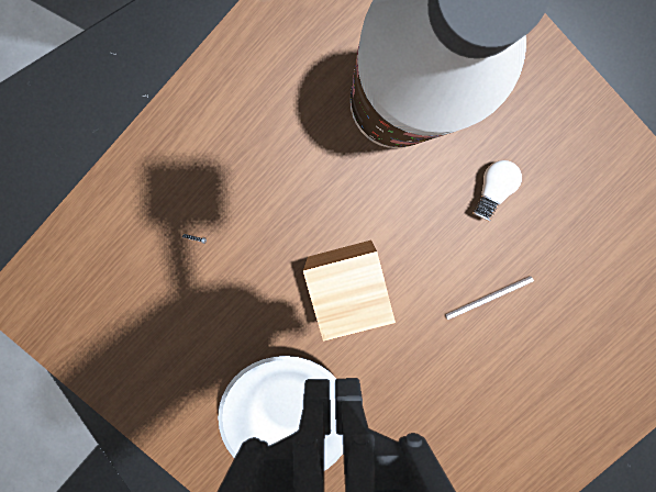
the depth at the bulb located at [497, 187]?
296 millimetres
How far do you reckon the bowl located at [273, 403] is from the block located at [347, 290]?
122 millimetres
How far back from the lens is the bowl located at [273, 403]?
343 millimetres
Of the bottle located at [425, 70] and the bolt located at [195, 238], which one is farther from the camera?
the bolt
Distance from the spot at [19, 48] to the bulb located at [497, 187]?
1224 millimetres
Depth-wise, the block located at [347, 290] or the spot at [219, 224]: which comes first?
the block located at [347, 290]
